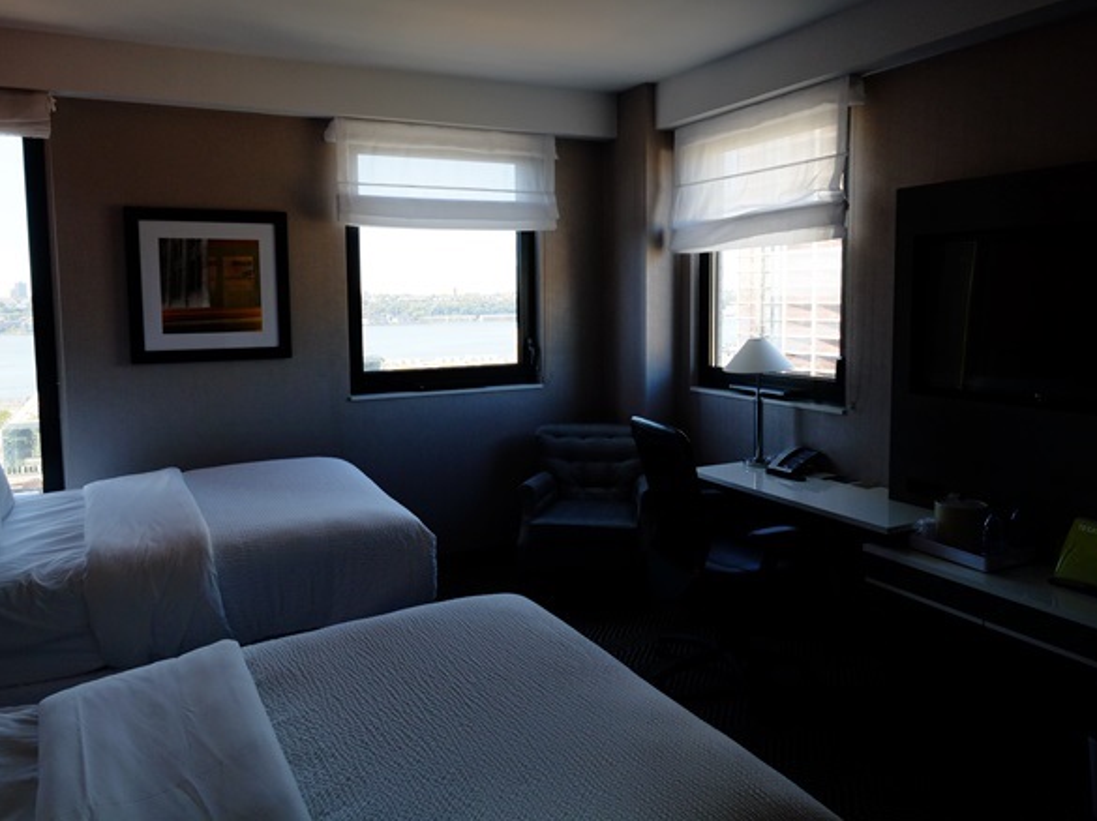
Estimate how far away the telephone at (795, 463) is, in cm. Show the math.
Edges: (766, 471), (828, 457)
Real span across the view ≈ 30.9 cm
Span in the image = √((828 - 766)² + (471 - 457)²) = 64 px
Focal length ≈ 790 px
Depth = focal length · real span / span in the image = 790 · 30.9 / 64 = 381.4 cm
